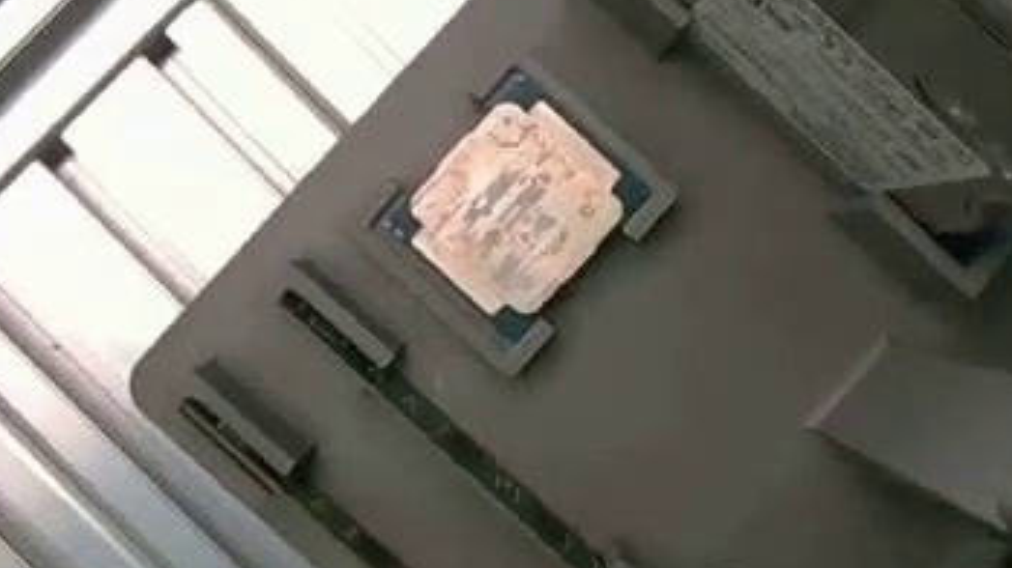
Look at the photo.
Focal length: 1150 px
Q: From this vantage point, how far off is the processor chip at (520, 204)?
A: 11.3 inches
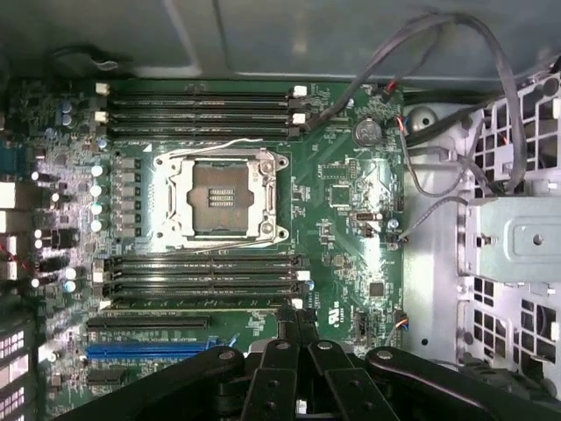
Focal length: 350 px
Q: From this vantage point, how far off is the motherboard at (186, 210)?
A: 10.3 inches
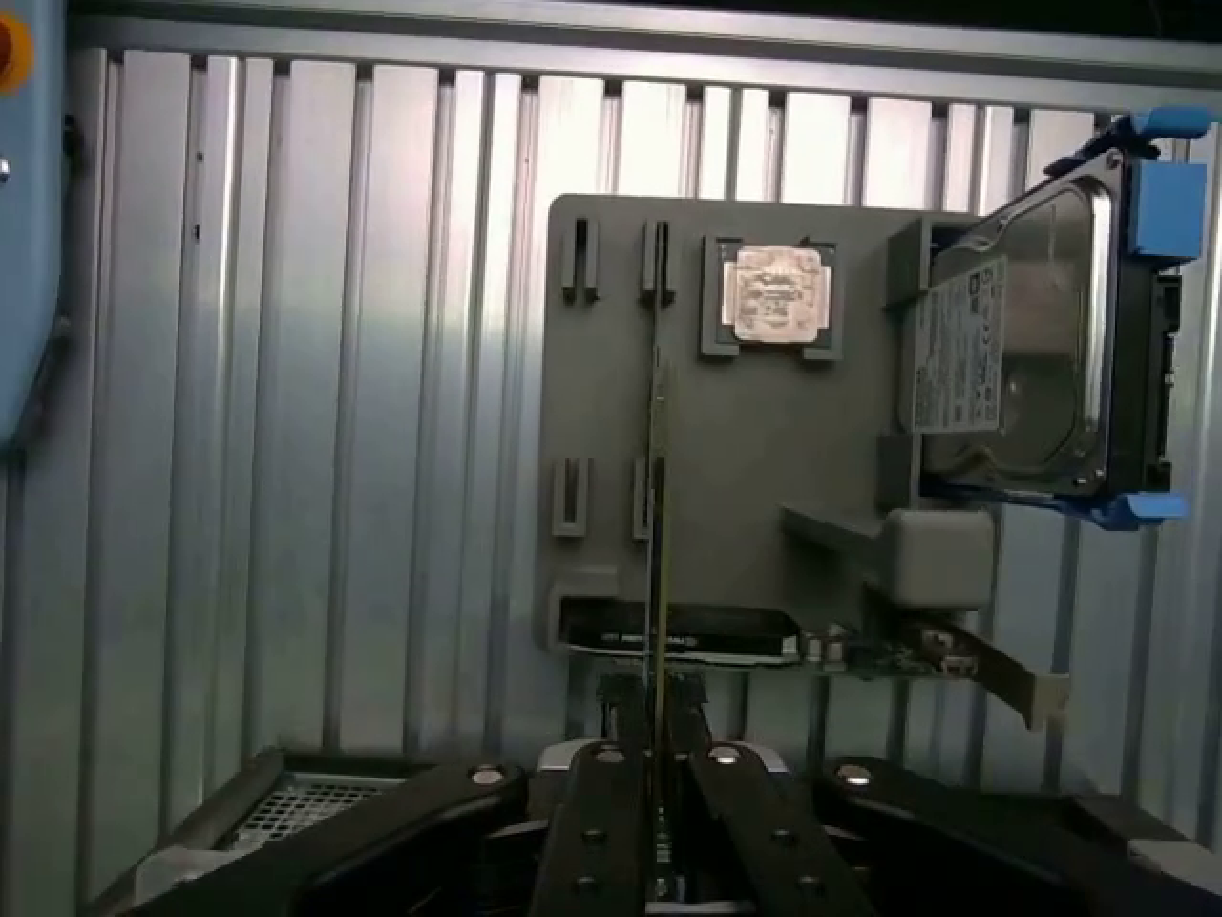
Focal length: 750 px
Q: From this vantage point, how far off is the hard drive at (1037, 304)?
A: 9.4 inches
